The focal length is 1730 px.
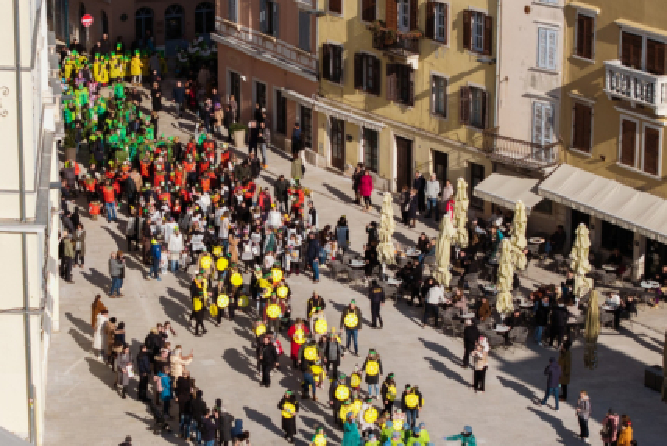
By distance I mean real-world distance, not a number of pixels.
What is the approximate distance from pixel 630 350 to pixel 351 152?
20341 mm

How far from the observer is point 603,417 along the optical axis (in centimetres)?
4878

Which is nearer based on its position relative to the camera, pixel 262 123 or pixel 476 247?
pixel 476 247

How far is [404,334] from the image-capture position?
54459mm

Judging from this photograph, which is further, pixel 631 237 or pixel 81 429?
pixel 631 237

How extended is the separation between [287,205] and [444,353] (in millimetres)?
12981

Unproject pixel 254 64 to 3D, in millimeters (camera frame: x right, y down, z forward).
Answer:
(-3444, -6919, 75879)

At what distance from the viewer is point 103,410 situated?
48768mm

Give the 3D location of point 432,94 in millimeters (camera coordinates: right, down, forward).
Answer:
(3802, -4941, 66836)

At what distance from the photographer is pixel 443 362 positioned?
52442mm

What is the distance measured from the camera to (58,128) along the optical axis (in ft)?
200

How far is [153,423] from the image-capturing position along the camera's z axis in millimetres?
48020

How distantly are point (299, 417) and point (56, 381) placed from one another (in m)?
7.65

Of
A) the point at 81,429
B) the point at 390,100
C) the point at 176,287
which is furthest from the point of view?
the point at 390,100

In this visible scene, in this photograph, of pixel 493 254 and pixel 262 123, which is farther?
pixel 262 123

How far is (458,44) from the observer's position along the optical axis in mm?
65263

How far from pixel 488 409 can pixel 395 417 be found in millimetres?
4969

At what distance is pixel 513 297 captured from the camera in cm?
5560

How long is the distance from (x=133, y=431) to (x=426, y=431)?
319 inches

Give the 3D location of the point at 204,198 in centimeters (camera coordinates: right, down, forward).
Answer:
(-464, -87, 6249)

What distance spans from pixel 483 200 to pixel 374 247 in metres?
8.05

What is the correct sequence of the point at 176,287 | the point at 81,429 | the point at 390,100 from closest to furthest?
the point at 81,429 < the point at 176,287 < the point at 390,100

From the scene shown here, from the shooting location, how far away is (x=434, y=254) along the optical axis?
197 ft
